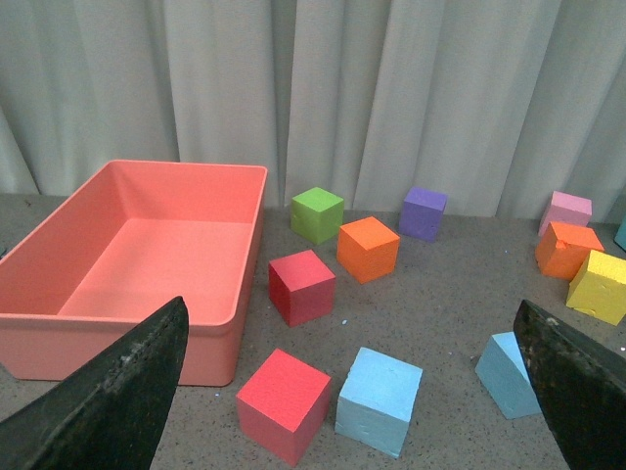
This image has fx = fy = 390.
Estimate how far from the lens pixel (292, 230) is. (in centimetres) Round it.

65

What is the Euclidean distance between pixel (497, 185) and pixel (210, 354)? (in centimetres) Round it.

57

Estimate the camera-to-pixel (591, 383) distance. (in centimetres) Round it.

8

